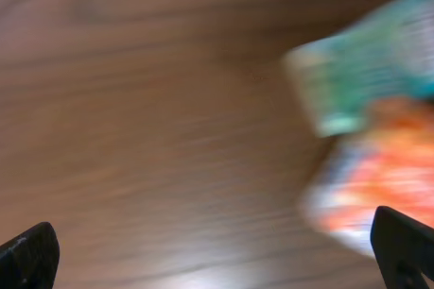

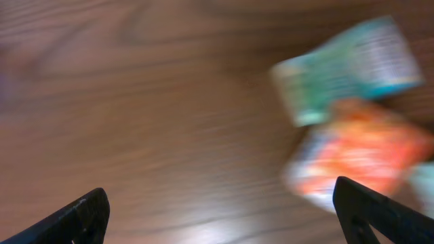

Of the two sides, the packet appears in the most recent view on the right.
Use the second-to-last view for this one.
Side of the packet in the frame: right.
